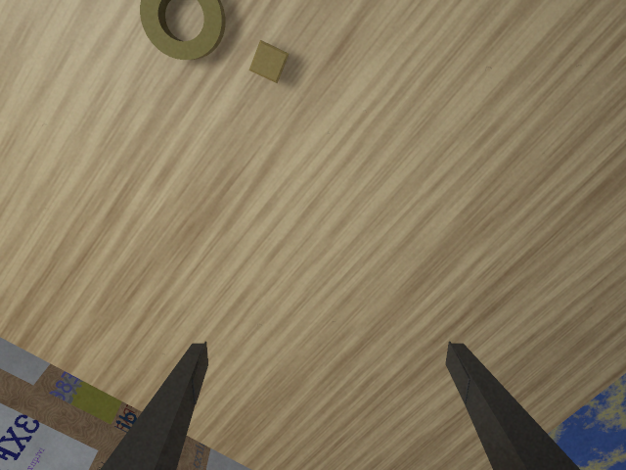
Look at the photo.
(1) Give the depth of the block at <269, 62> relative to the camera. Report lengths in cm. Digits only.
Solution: 32.1
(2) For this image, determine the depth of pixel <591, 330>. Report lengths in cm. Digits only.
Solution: 45.2
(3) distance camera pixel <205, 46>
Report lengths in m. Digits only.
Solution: 0.319
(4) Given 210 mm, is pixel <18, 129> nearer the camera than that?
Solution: Nope
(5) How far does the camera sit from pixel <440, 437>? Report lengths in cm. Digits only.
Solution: 50.0
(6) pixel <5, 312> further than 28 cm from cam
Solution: Yep
